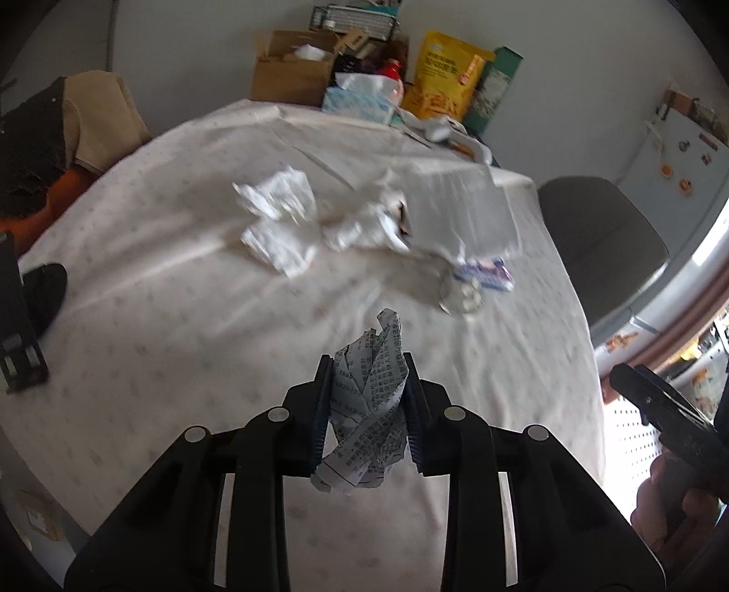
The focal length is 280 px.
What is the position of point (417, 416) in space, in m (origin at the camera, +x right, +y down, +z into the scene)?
(0.017, 0.039, 0.081)

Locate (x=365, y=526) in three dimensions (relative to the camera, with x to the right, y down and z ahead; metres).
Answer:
(0.001, 0.134, 0.118)

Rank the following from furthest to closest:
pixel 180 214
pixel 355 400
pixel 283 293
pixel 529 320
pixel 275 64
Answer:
pixel 275 64, pixel 529 320, pixel 180 214, pixel 283 293, pixel 355 400

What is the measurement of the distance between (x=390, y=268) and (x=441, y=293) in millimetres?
51

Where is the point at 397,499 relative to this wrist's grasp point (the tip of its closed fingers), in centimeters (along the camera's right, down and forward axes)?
(2.0, 8.9, 0.2)

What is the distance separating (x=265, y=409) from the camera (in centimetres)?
14.9

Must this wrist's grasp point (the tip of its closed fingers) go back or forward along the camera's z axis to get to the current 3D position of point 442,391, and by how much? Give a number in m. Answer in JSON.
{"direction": "back", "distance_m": 0.039}

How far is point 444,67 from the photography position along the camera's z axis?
57.2cm

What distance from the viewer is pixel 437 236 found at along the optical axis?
0.244 m

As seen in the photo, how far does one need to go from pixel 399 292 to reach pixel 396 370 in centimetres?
13.7

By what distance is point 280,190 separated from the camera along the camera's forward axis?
22.8cm

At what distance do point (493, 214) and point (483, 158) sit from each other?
359 mm

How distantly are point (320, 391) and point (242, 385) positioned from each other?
3.49 inches

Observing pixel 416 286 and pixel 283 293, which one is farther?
pixel 416 286

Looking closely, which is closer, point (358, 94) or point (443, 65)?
point (358, 94)

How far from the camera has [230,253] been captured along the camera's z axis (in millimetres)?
212

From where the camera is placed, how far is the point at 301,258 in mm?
219

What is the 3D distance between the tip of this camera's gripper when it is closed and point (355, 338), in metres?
0.066

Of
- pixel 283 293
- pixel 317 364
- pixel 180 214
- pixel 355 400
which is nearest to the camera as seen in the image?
pixel 355 400

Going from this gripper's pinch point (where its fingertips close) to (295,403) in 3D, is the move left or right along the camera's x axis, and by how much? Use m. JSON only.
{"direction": "left", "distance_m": 0.022}

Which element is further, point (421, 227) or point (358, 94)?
point (358, 94)

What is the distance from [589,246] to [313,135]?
72.9cm

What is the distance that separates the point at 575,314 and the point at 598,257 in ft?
1.346

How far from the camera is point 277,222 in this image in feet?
0.707

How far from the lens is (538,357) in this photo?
9.09 inches

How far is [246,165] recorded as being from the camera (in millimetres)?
300

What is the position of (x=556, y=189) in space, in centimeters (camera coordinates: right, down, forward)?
(57.6, -30.6, 65.6)
